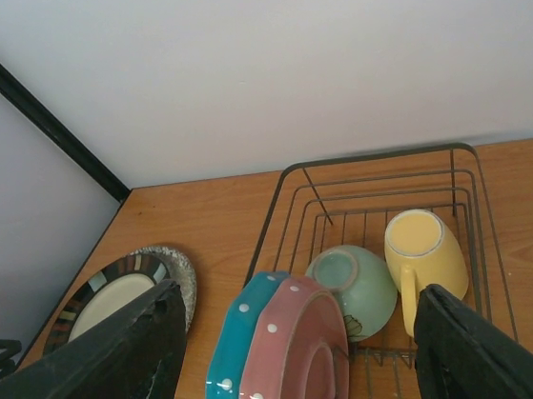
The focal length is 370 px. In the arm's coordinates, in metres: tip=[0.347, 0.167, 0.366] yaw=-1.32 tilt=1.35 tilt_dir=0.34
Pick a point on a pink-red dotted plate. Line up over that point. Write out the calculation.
Pink-red dotted plate: at (297, 342)
Where the gripper would land: below the picture
Error right in the picture ≈ -0.076 m
Error up in the picture ≈ 0.078 m
Picture right, in the arm's axes = (cos(yaw), sin(yaw)) = (cos(-1.32), sin(-1.32)) = (0.248, -0.969)
Picture up, in the arm's axes = (-sin(yaw), cos(yaw)) = (0.969, 0.248)
Move = error right * picture right + error up * picture up = -0.076 * (0.248, -0.969) + 0.078 * (0.969, 0.248) = (0.057, 0.093) m
Target = tip + move = (0.347, 0.167) + (0.057, 0.093) = (0.404, 0.260) m
Length of the move = sqrt(0.057^2 + 0.093^2) = 0.109 m
Lined up already (within 0.02 m)? 0.109 >= 0.02, so no
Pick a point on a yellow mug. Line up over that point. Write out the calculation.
Yellow mug: at (425, 251)
Where the gripper would land: below the picture
Error right in the picture ≈ 0.037 m
Error up in the picture ≈ 0.163 m
Picture right, in the arm's axes = (cos(yaw), sin(yaw)) = (cos(-1.32), sin(-1.32)) = (0.248, -0.969)
Picture up, in the arm's axes = (-sin(yaw), cos(yaw)) = (0.969, 0.248)
Move = error right * picture right + error up * picture up = 0.037 * (0.248, -0.969) + 0.163 * (0.969, 0.248) = (0.167, 0.005) m
Target = tip + move = (0.347, 0.167) + (0.167, 0.005) = (0.514, 0.172) m
Length of the move = sqrt(0.167^2 + 0.005^2) = 0.167 m
Lined up already (within 0.02 m)? 0.167 >= 0.02, so no
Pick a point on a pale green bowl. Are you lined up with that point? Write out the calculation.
Pale green bowl: at (358, 289)
Where the gripper would land: below the picture
Error right in the picture ≈ -0.042 m
Error up in the picture ≈ 0.171 m
Picture right, in the arm's axes = (cos(yaw), sin(yaw)) = (cos(-1.32), sin(-1.32)) = (0.248, -0.969)
Picture up, in the arm's axes = (-sin(yaw), cos(yaw)) = (0.969, 0.248)
Move = error right * picture right + error up * picture up = -0.042 * (0.248, -0.969) + 0.171 * (0.969, 0.248) = (0.155, 0.083) m
Target = tip + move = (0.347, 0.167) + (0.155, 0.083) = (0.502, 0.250) m
Length of the move = sqrt(0.155^2 + 0.083^2) = 0.176 m
Lined up (within 0.02 m)? 0.176 >= 0.02, so no
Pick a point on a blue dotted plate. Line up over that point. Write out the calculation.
Blue dotted plate: at (239, 332)
Where the gripper would land: below the picture
Error right in the picture ≈ -0.114 m
Error up in the picture ≈ 0.081 m
Picture right, in the arm's axes = (cos(yaw), sin(yaw)) = (cos(-1.32), sin(-1.32)) = (0.248, -0.969)
Picture up, in the arm's axes = (-sin(yaw), cos(yaw)) = (0.969, 0.248)
Move = error right * picture right + error up * picture up = -0.114 * (0.248, -0.969) + 0.081 * (0.969, 0.248) = (0.050, 0.131) m
Target = tip + move = (0.347, 0.167) + (0.050, 0.131) = (0.397, 0.298) m
Length of the move = sqrt(0.050^2 + 0.131^2) = 0.140 m
Lined up already (within 0.02 m)? 0.140 >= 0.02, so no
